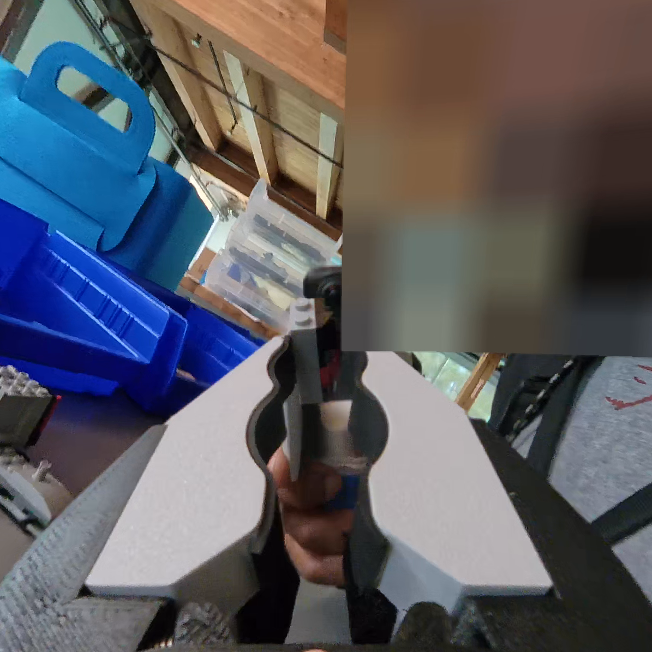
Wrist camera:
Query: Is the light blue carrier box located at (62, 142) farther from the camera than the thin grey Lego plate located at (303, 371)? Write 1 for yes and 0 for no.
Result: 1
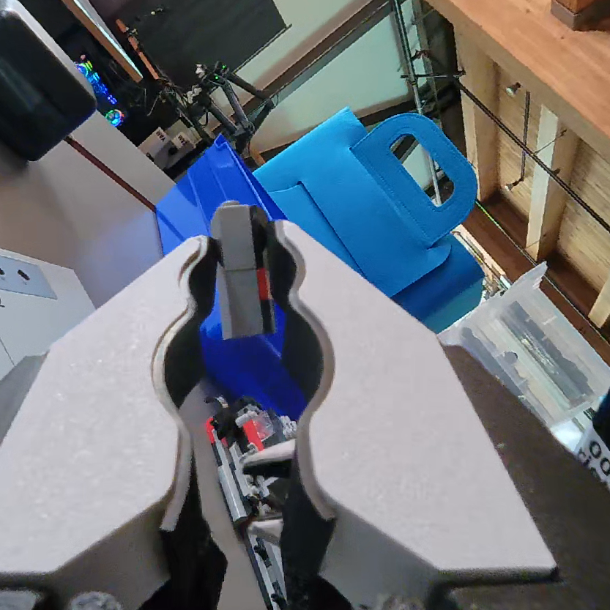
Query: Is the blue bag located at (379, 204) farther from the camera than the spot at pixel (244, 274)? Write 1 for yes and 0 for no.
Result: 1
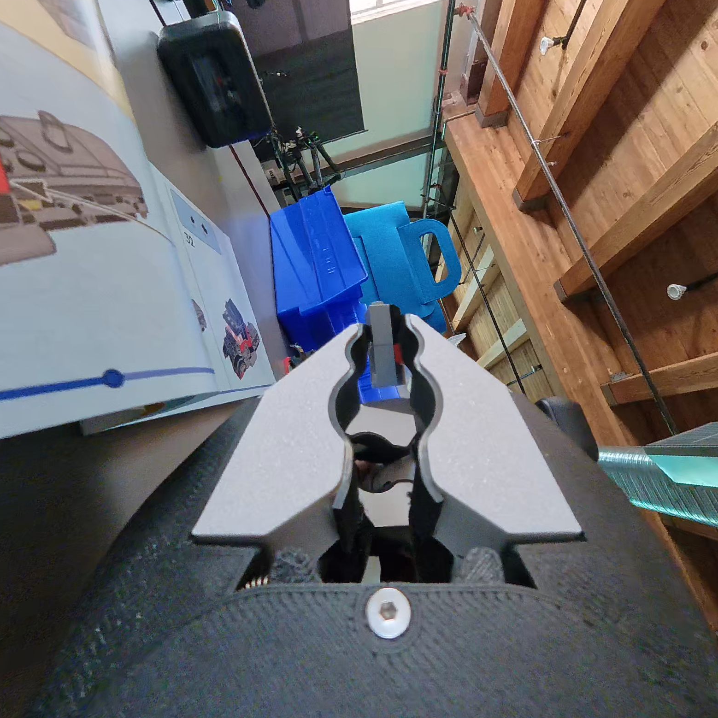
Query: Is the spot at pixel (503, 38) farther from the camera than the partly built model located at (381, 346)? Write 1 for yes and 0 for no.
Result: 1
